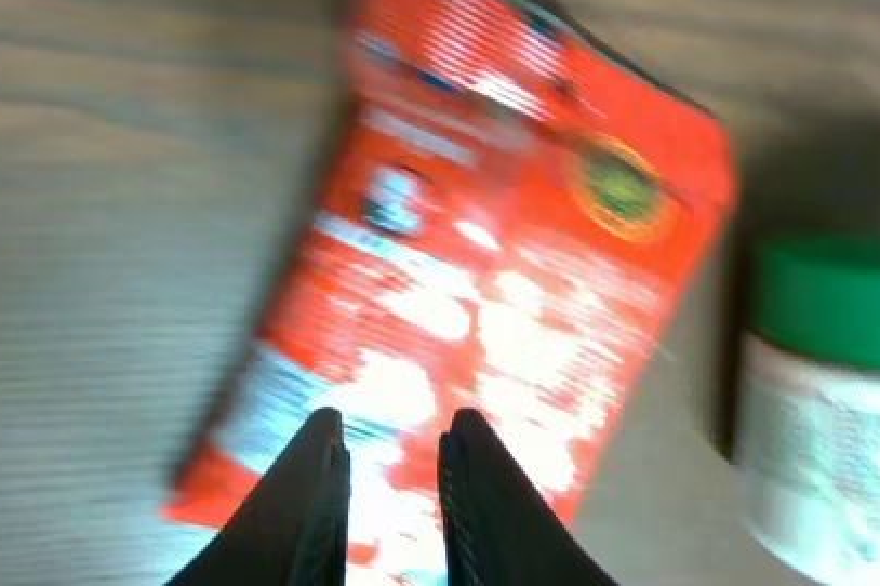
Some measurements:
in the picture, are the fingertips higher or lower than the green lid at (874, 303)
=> The fingertips are lower in the picture.
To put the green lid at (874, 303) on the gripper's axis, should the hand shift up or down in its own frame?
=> The gripper should go down.
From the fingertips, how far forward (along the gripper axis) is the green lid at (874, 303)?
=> Estimated 66 mm.
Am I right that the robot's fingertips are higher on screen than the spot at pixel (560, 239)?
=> No.
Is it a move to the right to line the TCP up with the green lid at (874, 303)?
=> Yes
